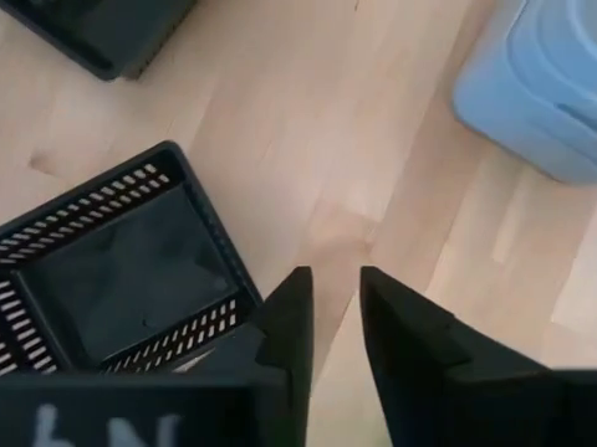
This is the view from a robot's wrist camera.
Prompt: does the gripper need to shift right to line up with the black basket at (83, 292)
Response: no

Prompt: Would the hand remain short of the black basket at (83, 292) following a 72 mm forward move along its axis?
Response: yes

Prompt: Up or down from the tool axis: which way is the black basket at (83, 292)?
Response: down

